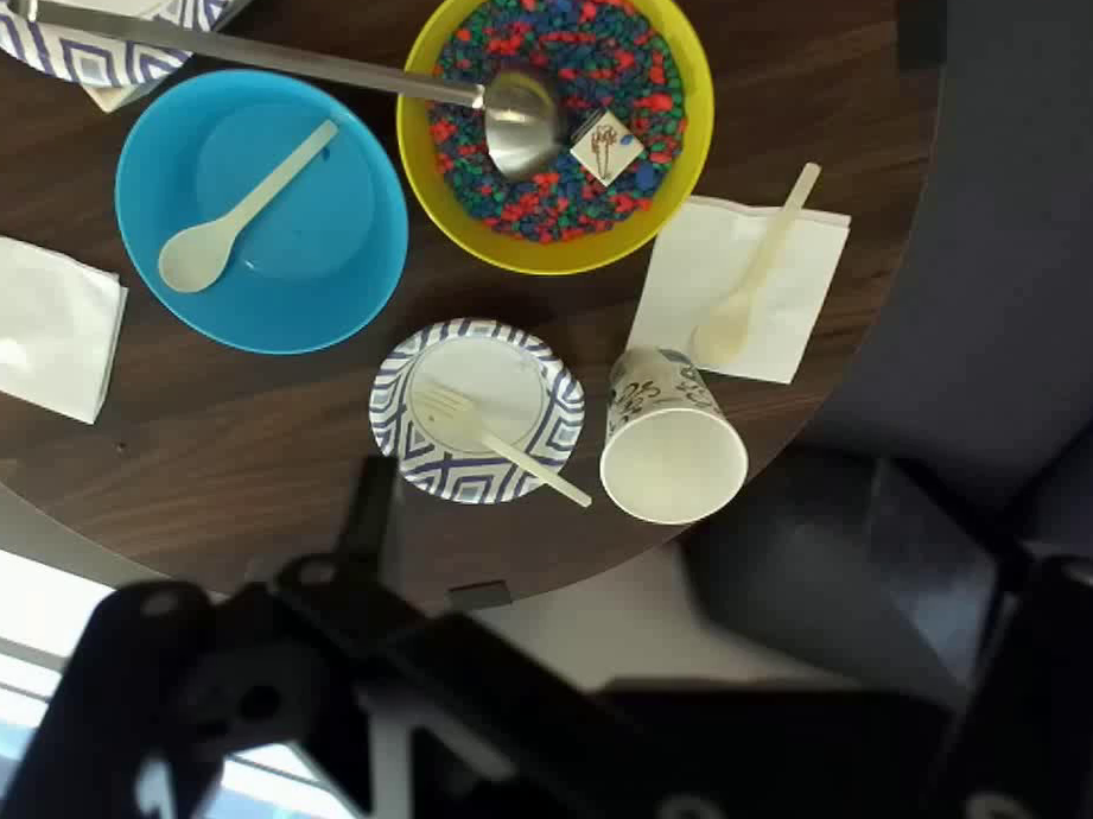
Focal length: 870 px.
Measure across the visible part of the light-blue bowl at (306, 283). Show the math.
True size: about 17.6 cm
Opposite edges: (125, 143), (398, 280)
Size in the image = sqrt((398 - 125)^2 + (280 - 143)^2) = 305 px
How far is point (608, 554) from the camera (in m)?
0.717
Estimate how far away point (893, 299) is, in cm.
125.9
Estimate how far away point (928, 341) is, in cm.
128.8
